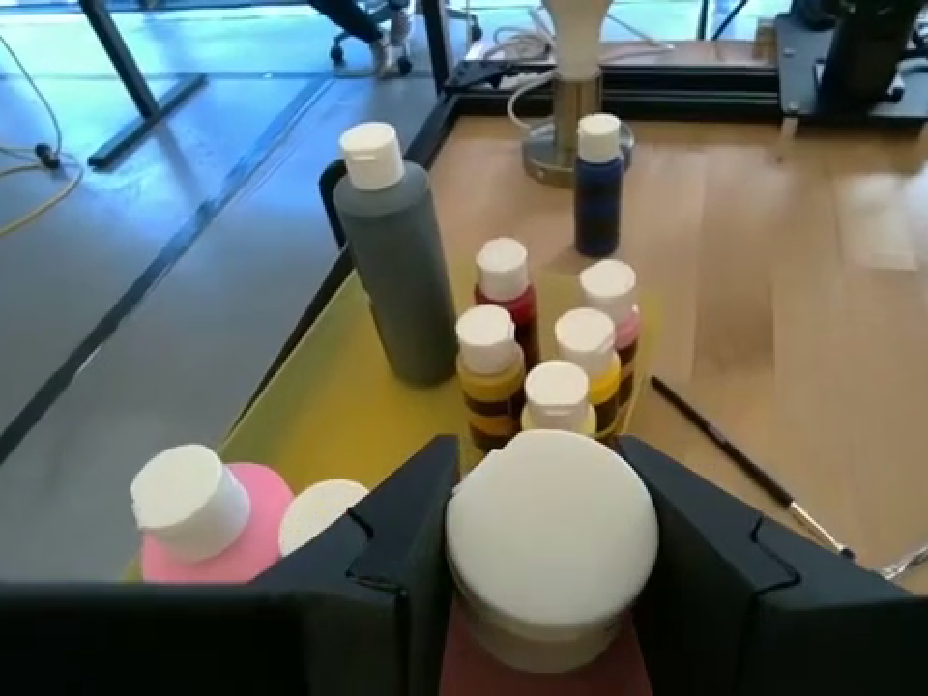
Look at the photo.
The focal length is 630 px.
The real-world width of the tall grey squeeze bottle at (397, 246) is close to 4.6 centimeters.
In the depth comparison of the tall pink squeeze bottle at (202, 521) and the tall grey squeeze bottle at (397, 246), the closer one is the tall pink squeeze bottle.
